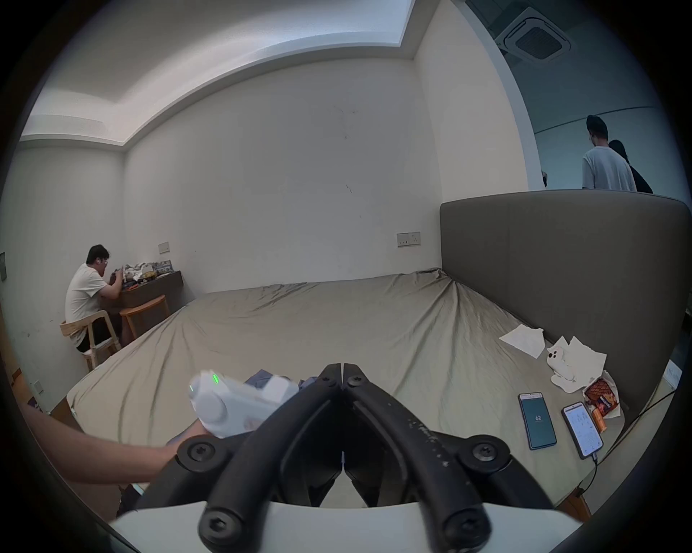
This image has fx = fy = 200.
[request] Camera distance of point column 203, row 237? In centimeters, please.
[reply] approx. 142.3cm
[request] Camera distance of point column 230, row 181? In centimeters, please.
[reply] approx. 131.1cm
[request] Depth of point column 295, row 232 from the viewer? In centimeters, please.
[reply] approx. 141.7cm
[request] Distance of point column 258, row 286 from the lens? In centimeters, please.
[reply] approx. 152.6cm
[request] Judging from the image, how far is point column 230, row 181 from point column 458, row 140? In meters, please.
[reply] approx. 1.614m
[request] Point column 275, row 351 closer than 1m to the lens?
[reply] yep
